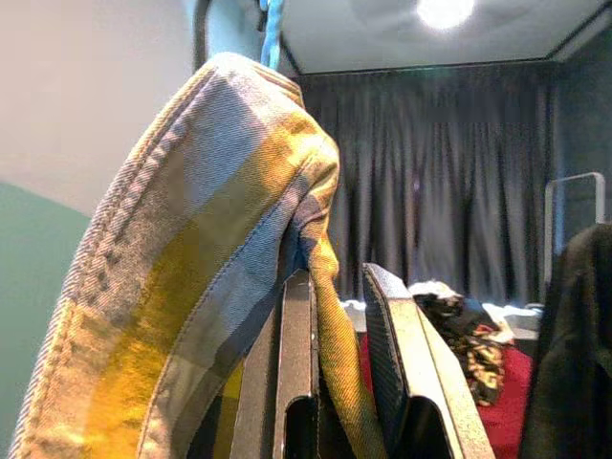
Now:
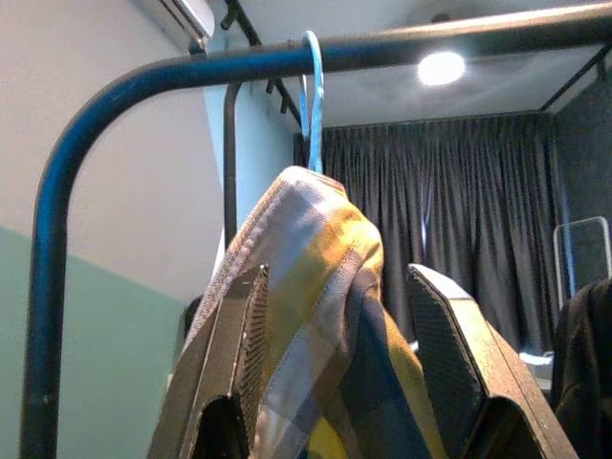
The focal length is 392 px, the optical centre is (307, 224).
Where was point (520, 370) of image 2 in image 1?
on the gripper
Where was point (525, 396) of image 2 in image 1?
on the gripper
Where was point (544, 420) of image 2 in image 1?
on the gripper
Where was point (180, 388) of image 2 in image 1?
on the gripper
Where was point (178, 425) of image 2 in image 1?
on the gripper
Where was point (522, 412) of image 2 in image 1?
on the gripper
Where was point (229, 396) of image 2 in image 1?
on the gripper
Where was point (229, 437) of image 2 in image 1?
on the gripper
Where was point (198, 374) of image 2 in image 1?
on the gripper
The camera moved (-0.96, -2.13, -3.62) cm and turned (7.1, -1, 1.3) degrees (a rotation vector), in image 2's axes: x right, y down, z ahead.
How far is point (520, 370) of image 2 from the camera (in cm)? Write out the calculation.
Match in image 1: it moves with the camera, so can't triangulate
Estimated depth ≈ 7.4 cm
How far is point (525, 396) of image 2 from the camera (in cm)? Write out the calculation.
Match in image 1: it moves with the camera, so can't triangulate
Estimated depth ≈ 6.9 cm
